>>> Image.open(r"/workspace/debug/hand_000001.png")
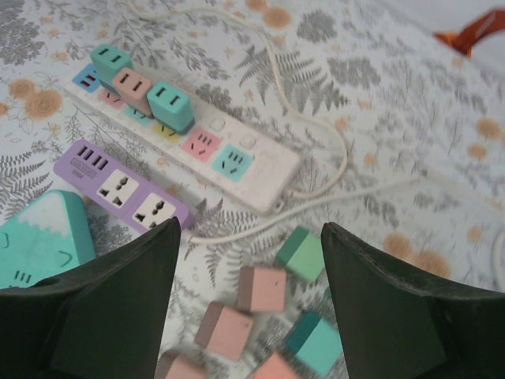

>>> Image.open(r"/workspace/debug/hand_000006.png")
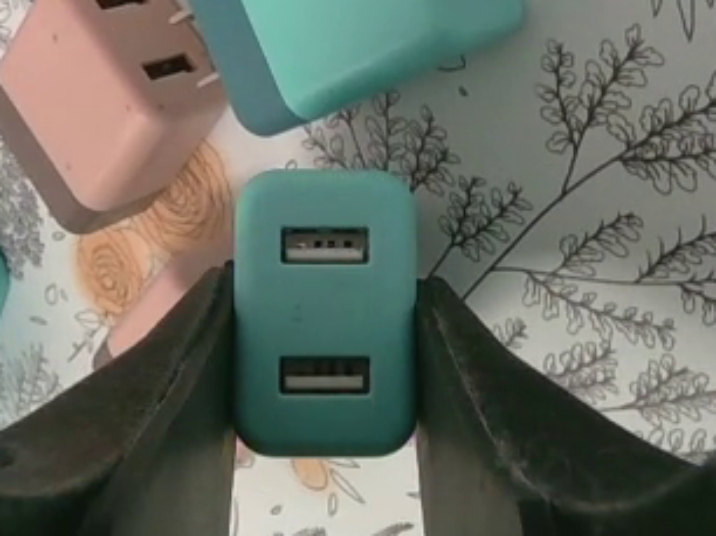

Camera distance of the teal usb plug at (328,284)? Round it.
13 cm
